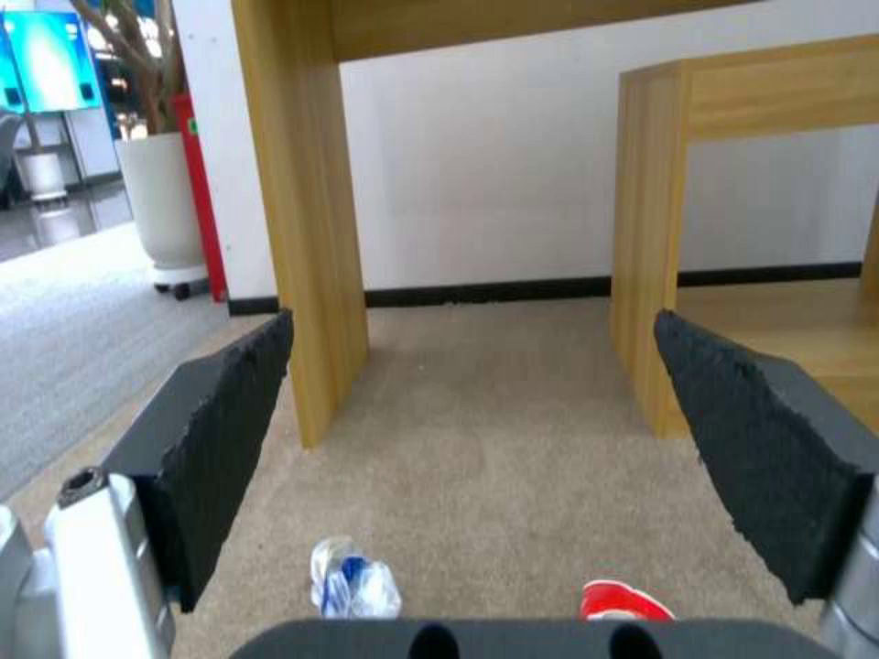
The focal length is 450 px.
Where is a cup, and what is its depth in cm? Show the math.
Position in the image: (625, 600)
Endpoints: (581, 599), (657, 600)
Size in pixels = sqrt((657 - 581)^2 + (600 - 599)^2) = 76 px
Actual size ≈ 8.3 cm
Distance = focal length * actual size / size in pixels = 450 * 8.3 / 76 = 49.1 cm
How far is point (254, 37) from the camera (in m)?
0.68
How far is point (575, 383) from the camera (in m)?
0.95
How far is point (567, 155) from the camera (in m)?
1.25
